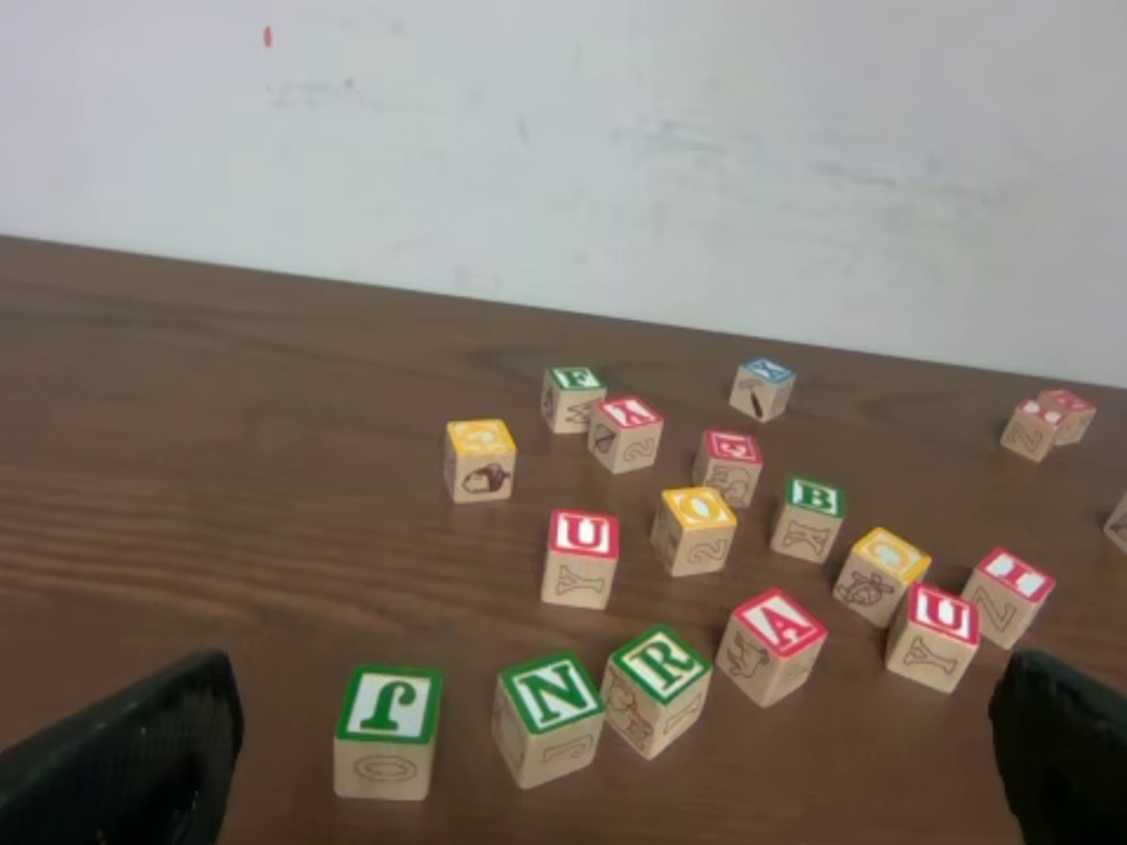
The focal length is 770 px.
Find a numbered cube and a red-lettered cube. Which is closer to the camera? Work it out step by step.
Numbered cube: at (775, 634), depth ≈ 30.4 cm
Red-lettered cube: at (1010, 587), depth ≈ 35.4 cm
Compare the depths: 30.4 < 35.4
Answer: numbered cube
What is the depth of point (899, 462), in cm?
50.1
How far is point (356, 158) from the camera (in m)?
0.55
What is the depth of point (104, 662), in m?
0.28
